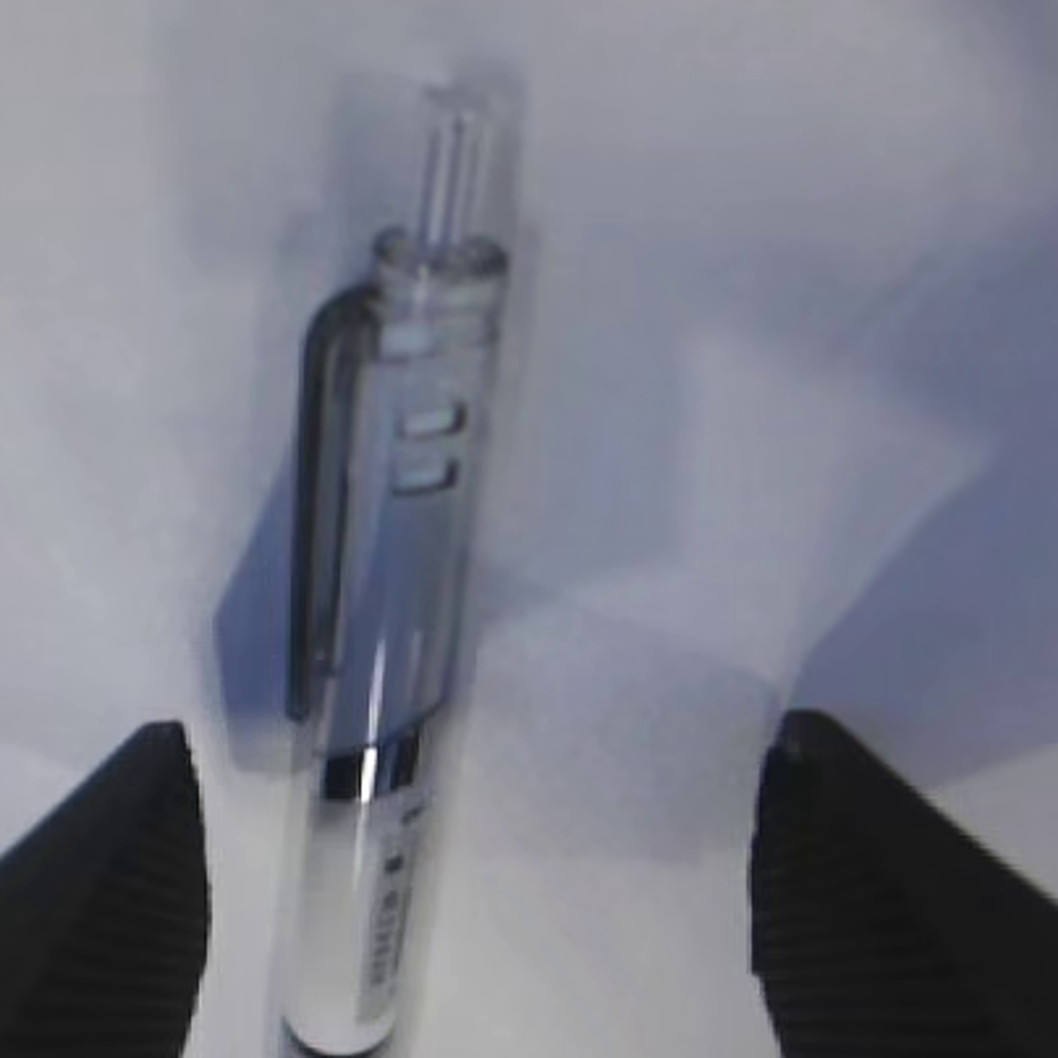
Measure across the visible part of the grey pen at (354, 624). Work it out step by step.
Real size ~ 1.5 cm
Edges: (295, 617), (456, 638)
Size in the image = sqrt((456 - 295)**2 + (638 - 617)**2) = 162 px
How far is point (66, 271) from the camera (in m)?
0.109
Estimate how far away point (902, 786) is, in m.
0.101
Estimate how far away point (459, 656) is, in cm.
12.1
